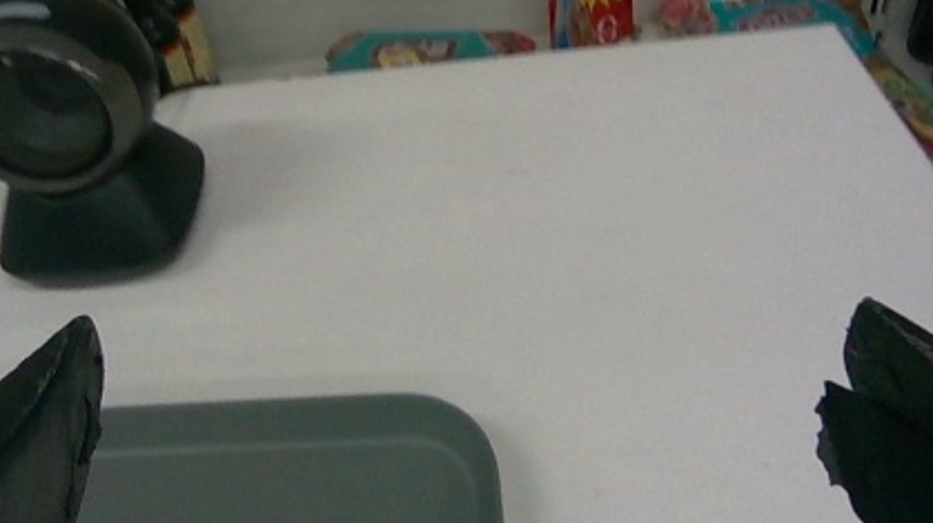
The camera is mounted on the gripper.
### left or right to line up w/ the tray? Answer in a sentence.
That's left.

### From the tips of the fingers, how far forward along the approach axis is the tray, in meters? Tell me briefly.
0.139 m forward.

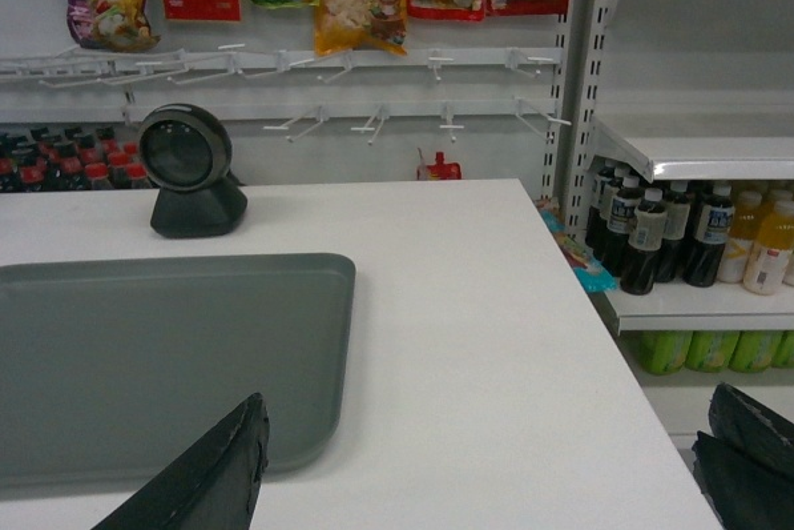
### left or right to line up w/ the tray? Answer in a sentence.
That's left.

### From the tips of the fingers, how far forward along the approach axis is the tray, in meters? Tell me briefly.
0.242 m forward.

